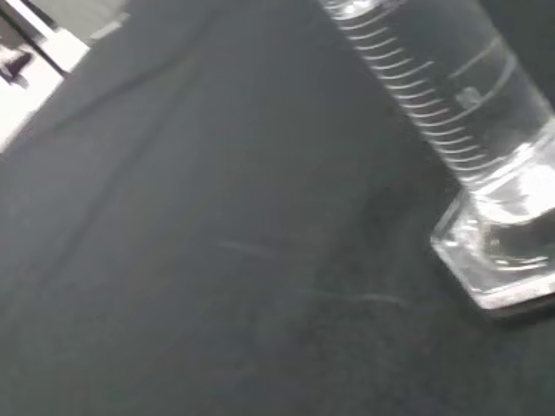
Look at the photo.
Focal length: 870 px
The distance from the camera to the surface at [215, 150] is 15.4 inches.
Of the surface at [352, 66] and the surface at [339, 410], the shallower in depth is the surface at [339, 410].
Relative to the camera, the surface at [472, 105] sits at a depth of 7.1 inches.
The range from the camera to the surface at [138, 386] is 11.2 inches.
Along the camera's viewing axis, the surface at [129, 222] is 15.7 inches out.
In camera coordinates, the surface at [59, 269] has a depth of 16.3 inches.
